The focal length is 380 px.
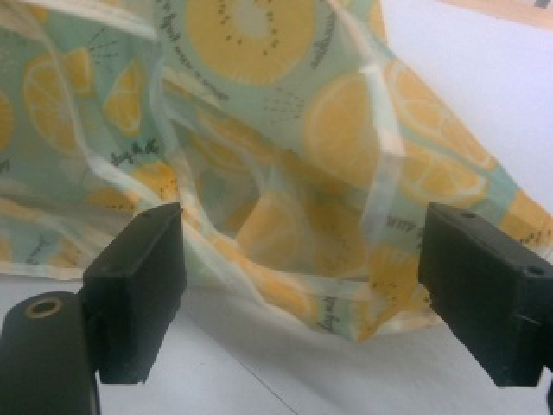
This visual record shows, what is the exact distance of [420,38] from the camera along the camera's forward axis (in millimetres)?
340

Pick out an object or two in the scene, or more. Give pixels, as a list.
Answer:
- bag (266, 147)

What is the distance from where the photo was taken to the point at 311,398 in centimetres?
17.1

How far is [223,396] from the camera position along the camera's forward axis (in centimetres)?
17.0

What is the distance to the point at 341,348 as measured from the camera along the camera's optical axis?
0.604 ft

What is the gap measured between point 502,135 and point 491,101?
4.1 cm

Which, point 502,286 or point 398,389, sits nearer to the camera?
point 502,286

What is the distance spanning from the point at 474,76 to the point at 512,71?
3.3 cm

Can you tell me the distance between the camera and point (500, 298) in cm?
7.4

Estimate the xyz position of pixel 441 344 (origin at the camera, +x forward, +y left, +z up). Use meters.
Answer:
(0.187, -0.082, -0.068)

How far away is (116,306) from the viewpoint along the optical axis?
6.8 cm

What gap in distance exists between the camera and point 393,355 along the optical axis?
7.22 inches

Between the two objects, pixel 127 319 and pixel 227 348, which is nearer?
pixel 127 319

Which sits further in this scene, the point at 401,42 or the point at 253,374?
the point at 401,42

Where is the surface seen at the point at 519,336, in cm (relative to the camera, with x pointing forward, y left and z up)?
(7.1, -4.6, -2.4)

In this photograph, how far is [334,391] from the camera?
17.3 cm

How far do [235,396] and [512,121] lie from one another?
254 mm

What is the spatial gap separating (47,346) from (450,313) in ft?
0.27
